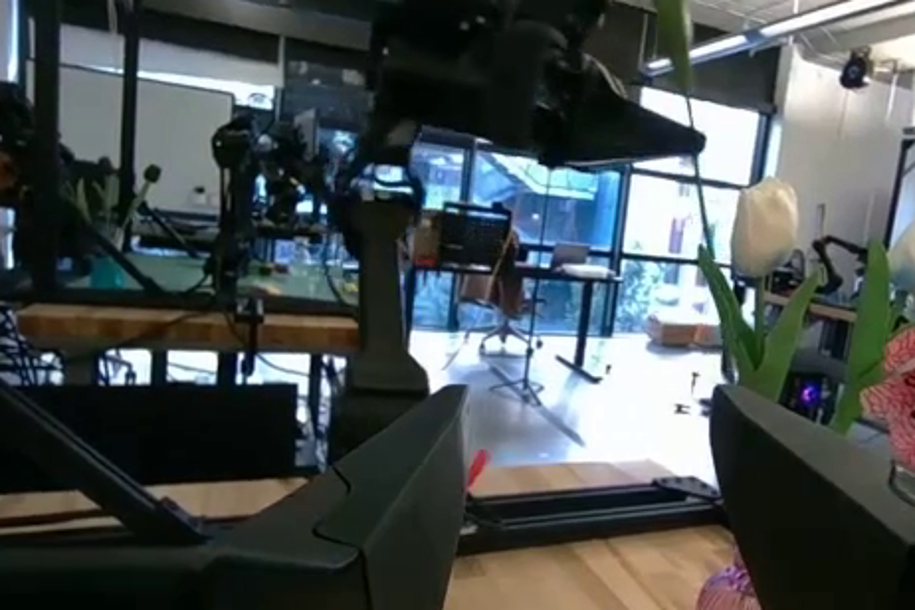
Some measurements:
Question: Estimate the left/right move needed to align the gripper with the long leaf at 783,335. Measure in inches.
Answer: 4.4in to the right.

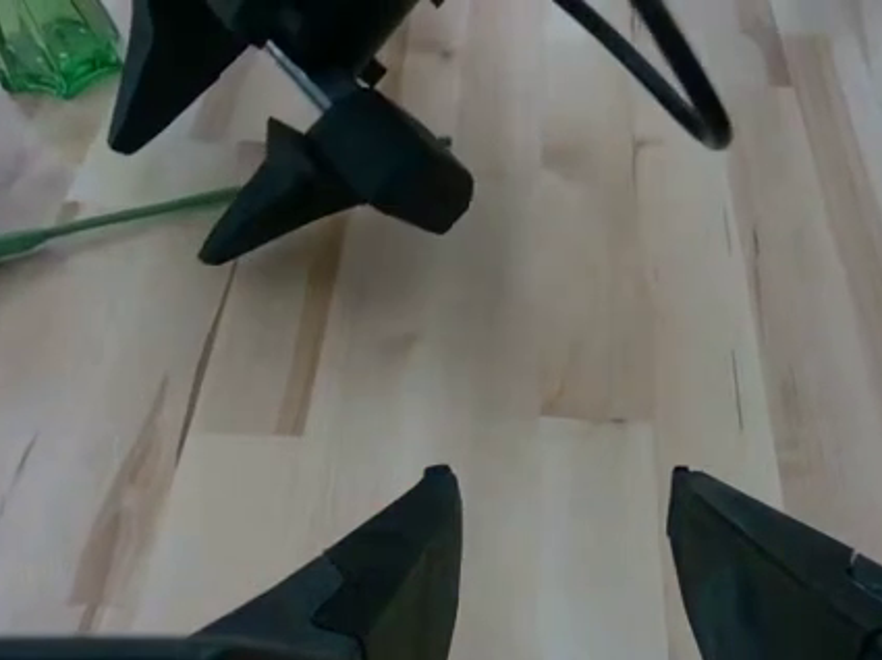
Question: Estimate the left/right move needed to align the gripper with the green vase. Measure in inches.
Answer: 9.3in to the left.

